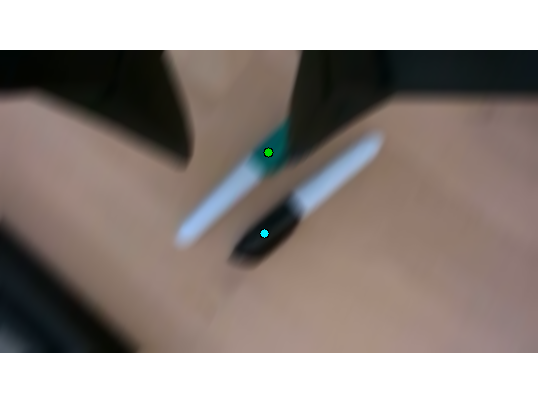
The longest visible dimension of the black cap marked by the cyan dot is 0.038 m.
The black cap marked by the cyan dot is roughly 0.016 m across.
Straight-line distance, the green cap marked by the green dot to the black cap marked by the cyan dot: 0.040 m.
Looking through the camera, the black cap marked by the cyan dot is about 0.132 m away.
